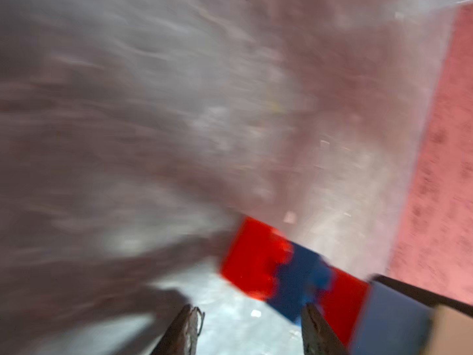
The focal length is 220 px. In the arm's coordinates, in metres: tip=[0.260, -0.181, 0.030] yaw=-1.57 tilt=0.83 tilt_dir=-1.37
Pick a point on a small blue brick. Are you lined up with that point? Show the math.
Small blue brick: pixel (306, 275)
Going straight down, the gripper lands at: (214, 287)
Offset right in the picture ≈ 0.025 m
Offset up in the picture ≈ 0.011 m
Picture right, in the arm's axes = (cos(yaw), sin(yaw)) = (cos(-1.57), sin(-1.57)) = (0.001, -1.000)
Picture up, in the arm's axes = (-sin(yaw), cos(yaw)) = (1.000, 0.001)
Move = offset right · picture right + offset up · picture up = 0.025 · (0.001, -1.000) + 0.011 · (1.000, 0.001) = (0.011, -0.025) m
Goal = tip + move = (0.260, -0.181) + (0.011, -0.025) = (0.271, -0.206) m
Distance to move = √(0.011² + (-0.025)²) = 0.027 m
Lined up (within 0.02 m)? 0.027 ≥ 0.02, so no
